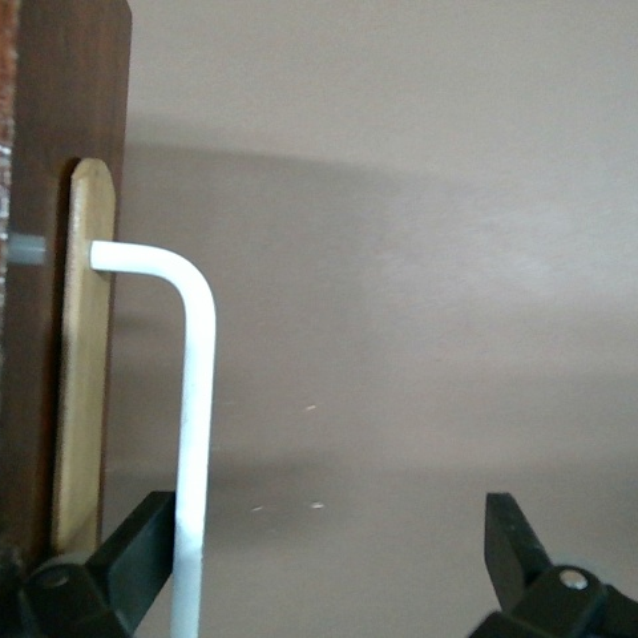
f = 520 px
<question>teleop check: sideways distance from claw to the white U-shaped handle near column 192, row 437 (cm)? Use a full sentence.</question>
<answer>The left/right displacement of the white U-shaped handle near column 192, row 437 relative to the tool tip is 3.3cm left.</answer>
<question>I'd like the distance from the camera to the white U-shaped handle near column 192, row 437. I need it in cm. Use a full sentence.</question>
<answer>The white U-shaped handle near column 192, row 437 sits 12.9cm from the camera.</answer>
